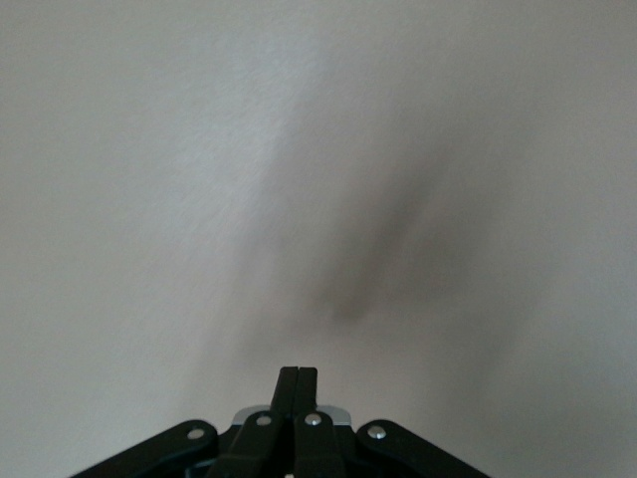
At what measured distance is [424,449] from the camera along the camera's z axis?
10.2 centimetres

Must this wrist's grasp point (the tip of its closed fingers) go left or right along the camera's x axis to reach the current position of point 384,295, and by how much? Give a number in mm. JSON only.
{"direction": "right", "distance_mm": 45}

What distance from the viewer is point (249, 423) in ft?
0.38

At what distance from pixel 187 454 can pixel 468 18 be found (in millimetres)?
214

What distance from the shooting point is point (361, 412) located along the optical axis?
230 millimetres

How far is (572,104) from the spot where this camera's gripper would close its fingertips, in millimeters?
188

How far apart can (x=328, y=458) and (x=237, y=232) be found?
0.14 m

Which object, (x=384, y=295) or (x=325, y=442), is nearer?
(x=325, y=442)

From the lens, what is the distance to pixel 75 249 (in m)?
0.22

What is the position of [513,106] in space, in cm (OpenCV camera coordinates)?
(9.5, -6.8, 19.0)

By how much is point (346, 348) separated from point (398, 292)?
0.04 metres

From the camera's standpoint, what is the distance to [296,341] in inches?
8.77

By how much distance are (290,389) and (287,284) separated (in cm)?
8.2

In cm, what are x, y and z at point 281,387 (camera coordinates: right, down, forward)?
(-1.5, 5.3, 14.2)

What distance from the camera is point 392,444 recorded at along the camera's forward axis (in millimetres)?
103

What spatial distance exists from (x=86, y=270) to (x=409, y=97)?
201mm

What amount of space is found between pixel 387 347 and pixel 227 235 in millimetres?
110

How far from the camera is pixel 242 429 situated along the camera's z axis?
0.11m

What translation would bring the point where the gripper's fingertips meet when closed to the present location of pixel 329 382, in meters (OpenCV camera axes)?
(0.015, 0.020, 0.063)

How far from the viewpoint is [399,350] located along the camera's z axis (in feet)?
0.72

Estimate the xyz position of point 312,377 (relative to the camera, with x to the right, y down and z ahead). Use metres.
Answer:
(-0.004, 0.053, 0.152)

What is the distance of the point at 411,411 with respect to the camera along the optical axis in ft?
0.75

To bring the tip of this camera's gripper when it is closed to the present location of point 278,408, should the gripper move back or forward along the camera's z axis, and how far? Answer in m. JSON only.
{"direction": "back", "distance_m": 0.038}

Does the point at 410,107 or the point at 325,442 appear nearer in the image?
the point at 325,442

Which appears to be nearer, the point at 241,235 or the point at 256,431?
the point at 256,431
